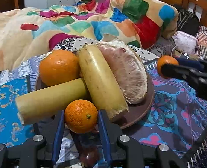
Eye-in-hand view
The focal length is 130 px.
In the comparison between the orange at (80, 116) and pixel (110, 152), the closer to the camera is pixel (110, 152).
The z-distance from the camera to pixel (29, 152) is six centimetres.
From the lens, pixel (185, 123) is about nineteen centimetres away.
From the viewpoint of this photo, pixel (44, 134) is eight centimetres away.
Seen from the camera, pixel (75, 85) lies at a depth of seventeen centimetres.
